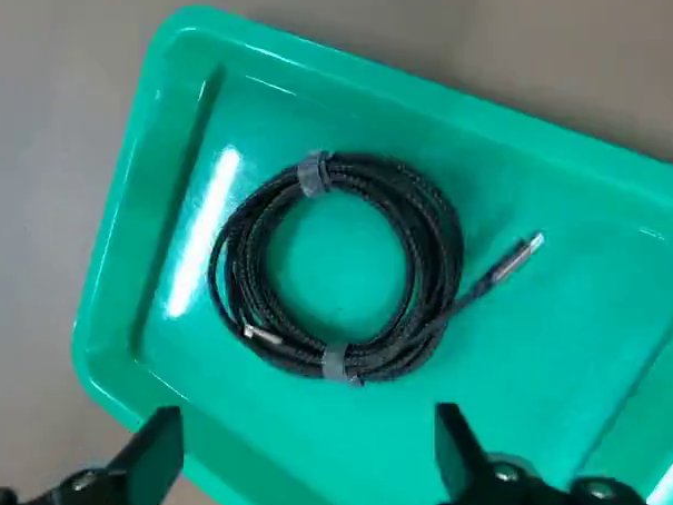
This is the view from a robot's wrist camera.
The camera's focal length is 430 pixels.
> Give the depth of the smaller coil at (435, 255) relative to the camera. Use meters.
0.207 meters
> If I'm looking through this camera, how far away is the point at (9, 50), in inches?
13.4 inches
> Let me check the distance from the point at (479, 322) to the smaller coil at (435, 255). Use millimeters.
44 millimeters
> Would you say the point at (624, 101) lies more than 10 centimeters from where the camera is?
Yes
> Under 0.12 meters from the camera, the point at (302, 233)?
No
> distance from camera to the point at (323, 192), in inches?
8.9 inches
